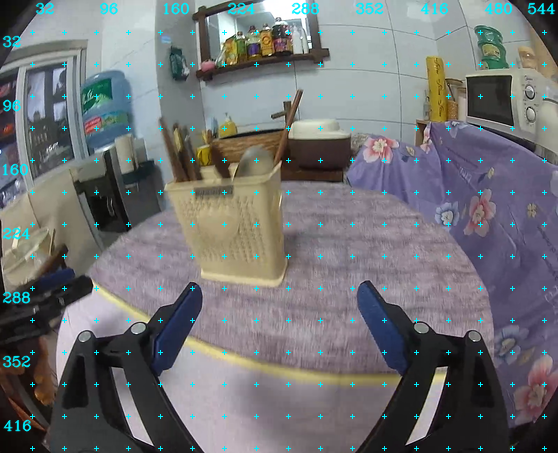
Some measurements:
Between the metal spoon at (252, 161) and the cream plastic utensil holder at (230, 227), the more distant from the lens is the cream plastic utensil holder.
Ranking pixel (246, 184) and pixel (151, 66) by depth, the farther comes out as pixel (151, 66).
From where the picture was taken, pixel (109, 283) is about 31 cm away.
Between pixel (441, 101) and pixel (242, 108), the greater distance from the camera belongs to pixel (242, 108).
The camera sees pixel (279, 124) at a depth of 112 cm.
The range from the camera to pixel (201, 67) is 92 cm.
